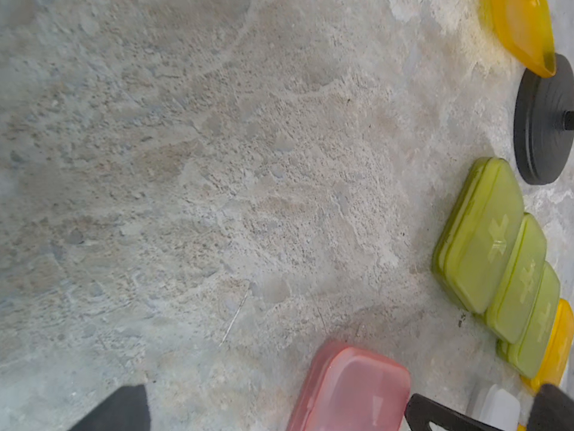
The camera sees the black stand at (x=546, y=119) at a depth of 34.3 cm.
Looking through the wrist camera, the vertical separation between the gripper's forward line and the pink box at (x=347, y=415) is 11.4 cm down.
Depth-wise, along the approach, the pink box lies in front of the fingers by 7.2 cm.
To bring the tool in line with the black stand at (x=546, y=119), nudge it right.
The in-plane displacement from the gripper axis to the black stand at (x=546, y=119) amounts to 18.0 cm right and 3.0 cm down.
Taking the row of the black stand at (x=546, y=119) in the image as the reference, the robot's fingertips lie below it.
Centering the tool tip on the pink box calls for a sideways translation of 0.6 cm right.
